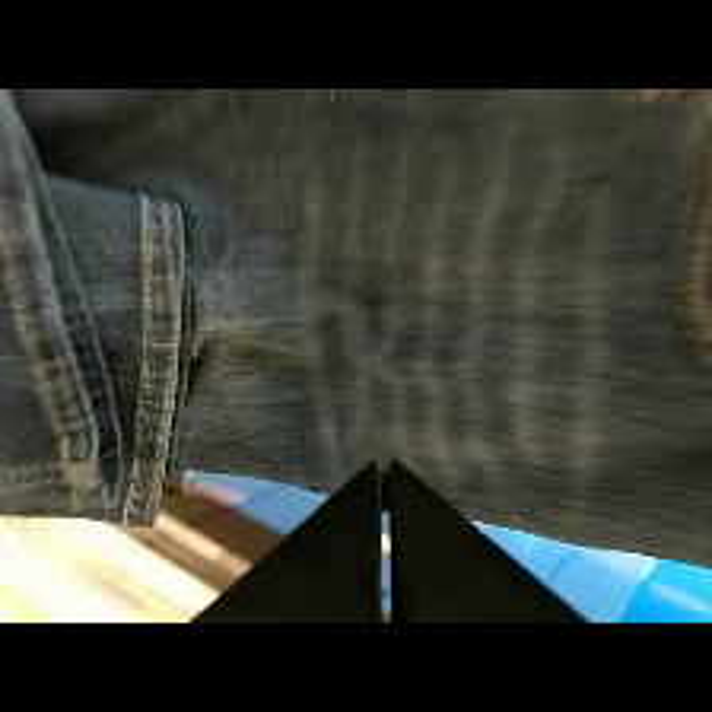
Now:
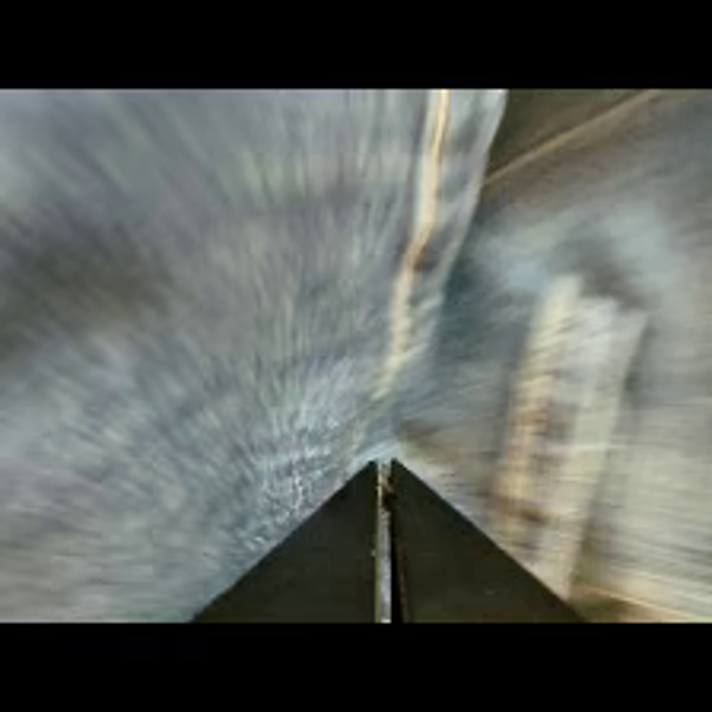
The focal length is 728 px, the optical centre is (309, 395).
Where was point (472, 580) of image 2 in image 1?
on the gripper
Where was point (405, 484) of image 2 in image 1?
on the gripper
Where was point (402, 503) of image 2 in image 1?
on the gripper
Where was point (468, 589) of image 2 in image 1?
on the gripper
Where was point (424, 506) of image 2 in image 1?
on the gripper
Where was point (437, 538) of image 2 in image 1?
on the gripper
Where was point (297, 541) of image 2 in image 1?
on the gripper
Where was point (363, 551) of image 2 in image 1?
on the gripper
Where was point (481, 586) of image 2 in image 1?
on the gripper
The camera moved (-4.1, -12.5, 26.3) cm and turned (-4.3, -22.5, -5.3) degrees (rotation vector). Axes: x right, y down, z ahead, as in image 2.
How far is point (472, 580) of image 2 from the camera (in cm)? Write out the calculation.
Same point in image 1: it moves with the camera, so can't triangulate
Depth ~ 10.8 cm
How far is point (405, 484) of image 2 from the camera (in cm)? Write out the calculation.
Same point in image 1: it moves with the camera, so can't triangulate
Depth ~ 14.6 cm
